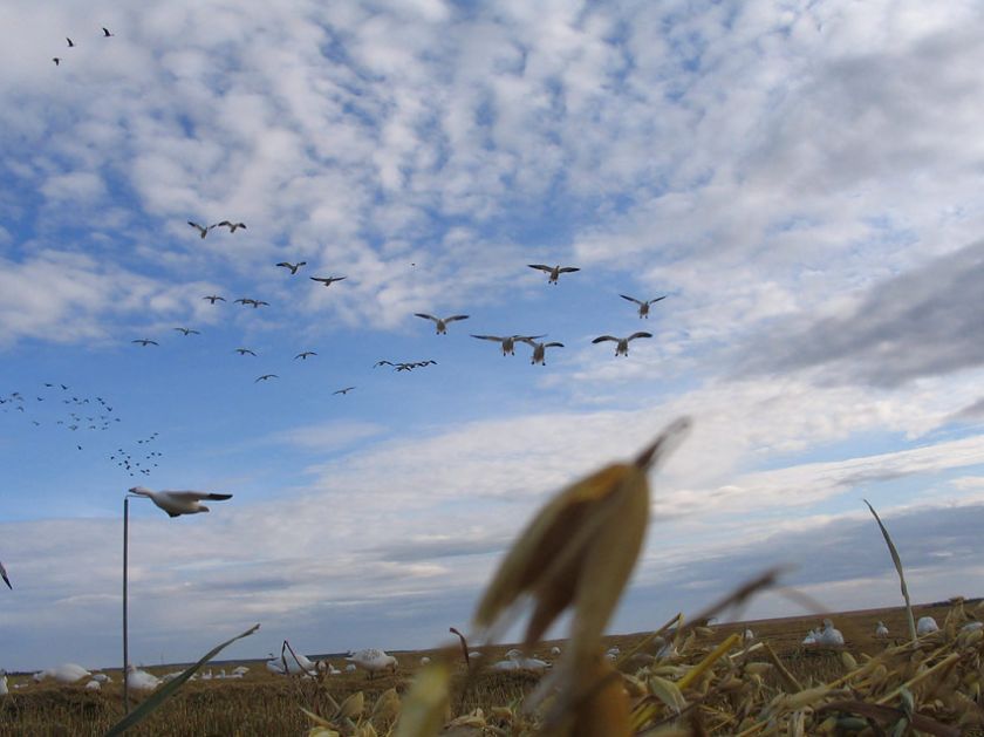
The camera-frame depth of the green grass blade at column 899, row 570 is 5.4 feet.
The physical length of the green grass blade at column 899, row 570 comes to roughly 0.6 feet.
